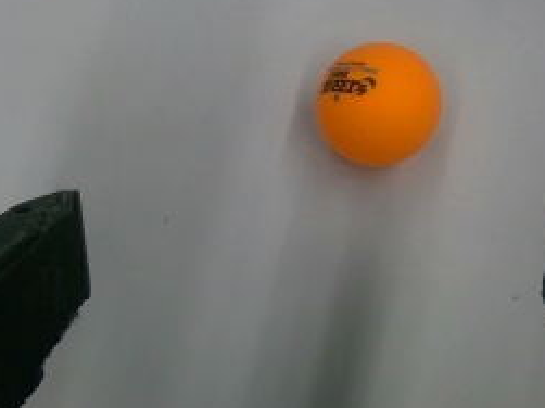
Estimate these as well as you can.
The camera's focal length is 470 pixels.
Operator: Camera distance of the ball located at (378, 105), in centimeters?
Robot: 14 cm
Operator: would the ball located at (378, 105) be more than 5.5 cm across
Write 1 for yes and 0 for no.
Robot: 0
